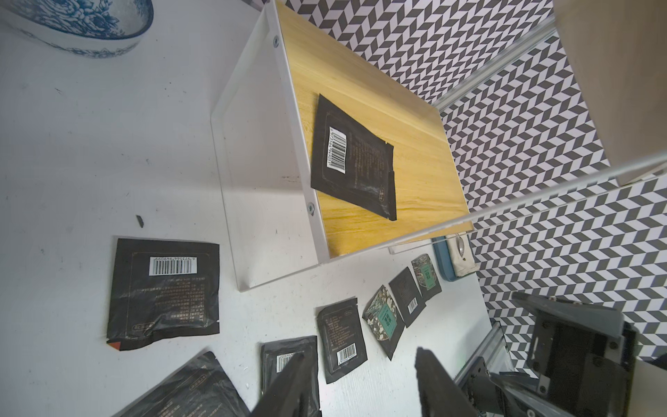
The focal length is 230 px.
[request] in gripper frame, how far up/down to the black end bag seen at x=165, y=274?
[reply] Move the gripper 6 cm down.
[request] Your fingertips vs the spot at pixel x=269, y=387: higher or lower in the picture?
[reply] The fingertips are higher in the picture.
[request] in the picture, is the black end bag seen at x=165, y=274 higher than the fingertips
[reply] Yes.
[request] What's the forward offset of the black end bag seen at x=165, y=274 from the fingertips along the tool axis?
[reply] 12 cm along the approach axis.
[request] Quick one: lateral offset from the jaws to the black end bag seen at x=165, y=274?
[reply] 18 cm left or so.
